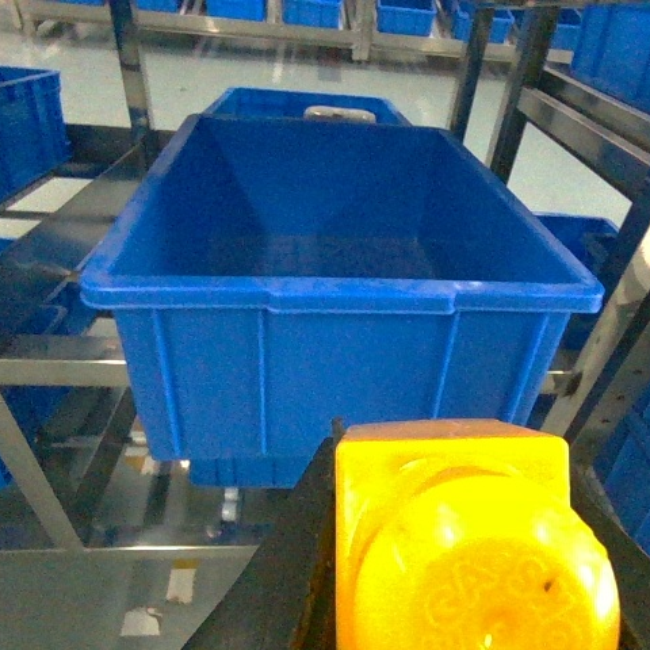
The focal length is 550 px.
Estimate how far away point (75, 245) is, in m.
0.783
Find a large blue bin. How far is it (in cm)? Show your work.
Position in the image: (420, 301)
Edge pixels: (83, 290), (593, 280)
Size in the image = √((593 - 83)² + (290 - 280)²) = 510 px
Actual size ≈ 34.8 cm
Distance = focal length × actual size / size in the image = 550 × 34.8 / 510 = 37.5 cm
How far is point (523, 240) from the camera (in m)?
0.500
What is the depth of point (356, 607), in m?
0.064
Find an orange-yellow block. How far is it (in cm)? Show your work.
Position in the image: (467, 554)
Edge pixels: (337, 534), (592, 534)
Size in the image = 592 - 337 = 255 px
Actual size ≈ 2.9 cm
Distance = focal length × actual size / size in the image = 550 × 2.9 / 255 = 6.3 cm
